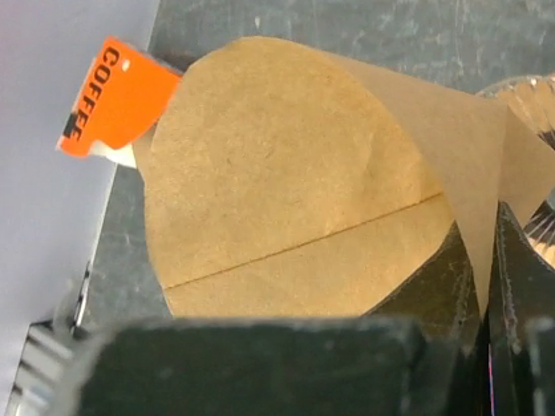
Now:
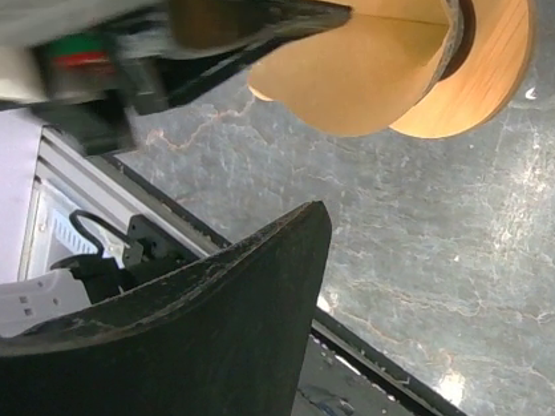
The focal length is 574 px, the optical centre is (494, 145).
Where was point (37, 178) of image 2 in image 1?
[17, 389]
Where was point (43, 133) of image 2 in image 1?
[29, 333]
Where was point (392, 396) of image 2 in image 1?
out of view
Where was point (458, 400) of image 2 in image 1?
out of view
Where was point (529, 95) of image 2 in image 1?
out of view
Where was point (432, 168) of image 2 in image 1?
hidden
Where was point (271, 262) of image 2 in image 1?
on the gripper
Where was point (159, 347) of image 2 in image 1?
on the gripper
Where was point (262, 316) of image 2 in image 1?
on the gripper
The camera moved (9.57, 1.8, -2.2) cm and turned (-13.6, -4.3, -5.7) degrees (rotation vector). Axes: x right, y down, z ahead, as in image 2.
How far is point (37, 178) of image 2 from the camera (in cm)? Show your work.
In image 1: (17, 389)
Lens distortion: too large to triangulate
Depth by eye ≈ 76.1 cm
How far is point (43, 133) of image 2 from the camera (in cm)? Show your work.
In image 1: (29, 333)
Lens distortion: too large to triangulate
Depth by eye ≈ 74.9 cm
